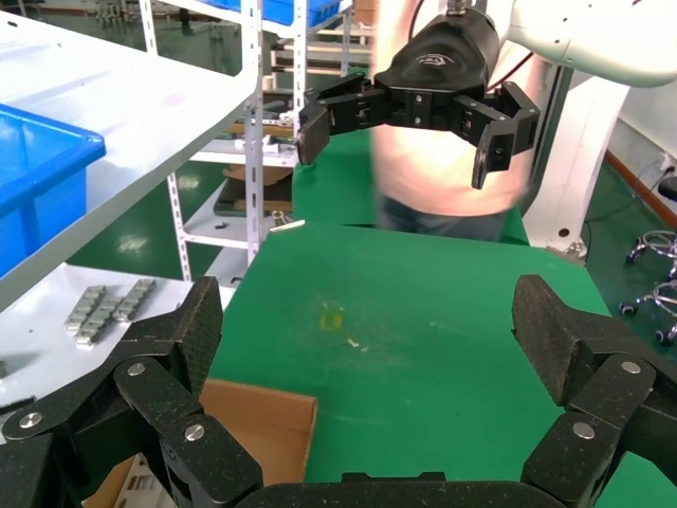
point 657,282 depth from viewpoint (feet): 7.5
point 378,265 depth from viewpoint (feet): 2.7
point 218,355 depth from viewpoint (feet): 2.0
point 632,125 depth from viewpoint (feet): 10.8
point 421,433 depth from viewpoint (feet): 1.8
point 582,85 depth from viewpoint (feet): 5.4
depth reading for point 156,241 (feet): 7.4
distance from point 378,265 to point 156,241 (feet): 5.7
